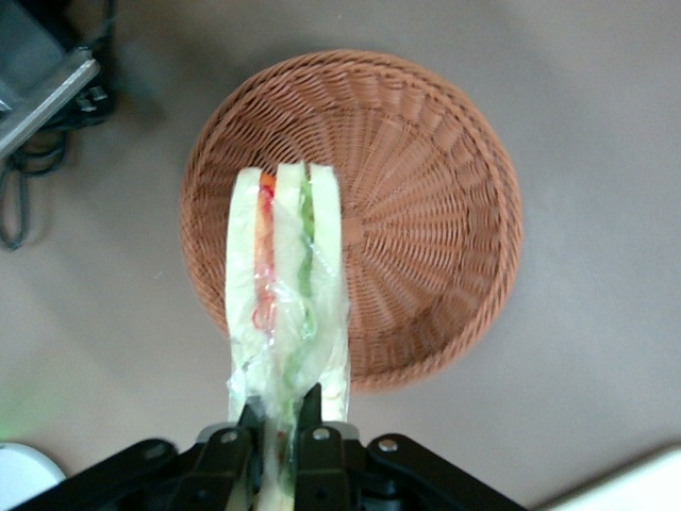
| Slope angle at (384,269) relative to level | 1° |
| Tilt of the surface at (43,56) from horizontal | 15° |
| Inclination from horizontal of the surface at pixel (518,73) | 0° |
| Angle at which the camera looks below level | 72° |
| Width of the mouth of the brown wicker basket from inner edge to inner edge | 10 in |
